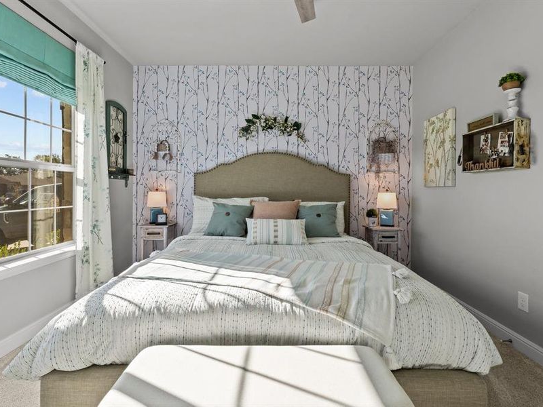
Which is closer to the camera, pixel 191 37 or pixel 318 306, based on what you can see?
pixel 318 306

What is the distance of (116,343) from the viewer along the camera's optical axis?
1.46m

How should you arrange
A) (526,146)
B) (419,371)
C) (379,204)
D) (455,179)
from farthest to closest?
1. (379,204)
2. (455,179)
3. (526,146)
4. (419,371)

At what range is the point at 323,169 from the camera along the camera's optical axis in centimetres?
418

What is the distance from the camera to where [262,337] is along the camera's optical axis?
1.50 metres

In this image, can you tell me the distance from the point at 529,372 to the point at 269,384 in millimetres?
1951

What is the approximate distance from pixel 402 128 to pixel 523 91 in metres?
1.88

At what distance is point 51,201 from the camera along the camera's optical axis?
2906 millimetres

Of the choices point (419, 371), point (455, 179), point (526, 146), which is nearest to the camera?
point (419, 371)

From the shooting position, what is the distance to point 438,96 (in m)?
3.58

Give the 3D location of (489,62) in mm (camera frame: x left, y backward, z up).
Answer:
(-1782, -2748, 1150)

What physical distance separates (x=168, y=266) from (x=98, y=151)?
177 cm

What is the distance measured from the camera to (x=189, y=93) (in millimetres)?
4241

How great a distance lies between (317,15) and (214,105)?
1.76m

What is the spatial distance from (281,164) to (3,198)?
9.02ft

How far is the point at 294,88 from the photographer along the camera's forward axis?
4225mm

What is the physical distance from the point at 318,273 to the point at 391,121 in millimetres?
2956

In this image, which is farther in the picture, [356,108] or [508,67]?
[356,108]

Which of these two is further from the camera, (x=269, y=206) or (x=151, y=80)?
(x=151, y=80)

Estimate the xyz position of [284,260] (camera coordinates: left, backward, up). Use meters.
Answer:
(-0.09, -2.26, -0.39)

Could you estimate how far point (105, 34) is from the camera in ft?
11.1

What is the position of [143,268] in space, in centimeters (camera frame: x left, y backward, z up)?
(79, -205, -40)

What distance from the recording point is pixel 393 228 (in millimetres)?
3806
